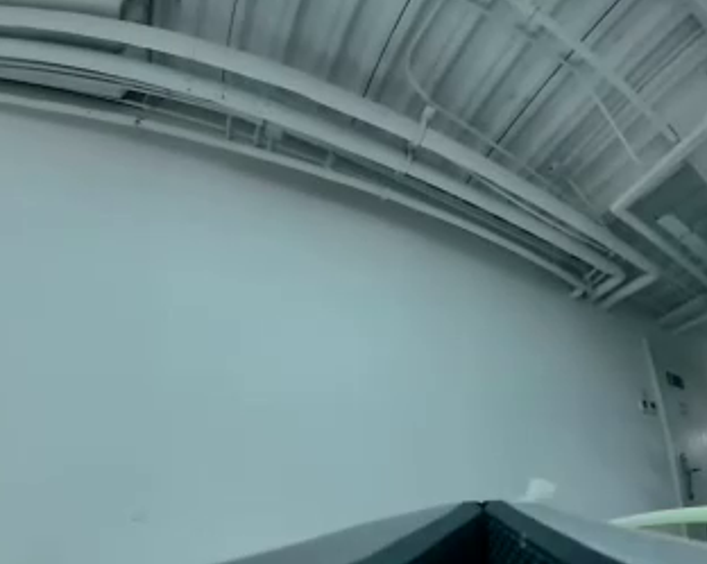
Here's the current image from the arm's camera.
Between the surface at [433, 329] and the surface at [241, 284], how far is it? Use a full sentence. As the crow flies, the surface at [241, 284] to the surface at [433, 329] is 0.81m.
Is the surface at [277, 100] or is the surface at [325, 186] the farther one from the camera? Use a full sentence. Of the surface at [277, 100] and the surface at [325, 186], the one farther from the camera is the surface at [325, 186].
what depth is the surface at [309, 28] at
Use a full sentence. The estimated depth of the surface at [309, 28] from the camera is 1.45m.
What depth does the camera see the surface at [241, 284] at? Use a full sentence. Relative to the camera, the surface at [241, 284] sits at a depth of 1.35m.
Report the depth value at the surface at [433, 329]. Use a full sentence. The photo places the surface at [433, 329] at a depth of 1.47m.
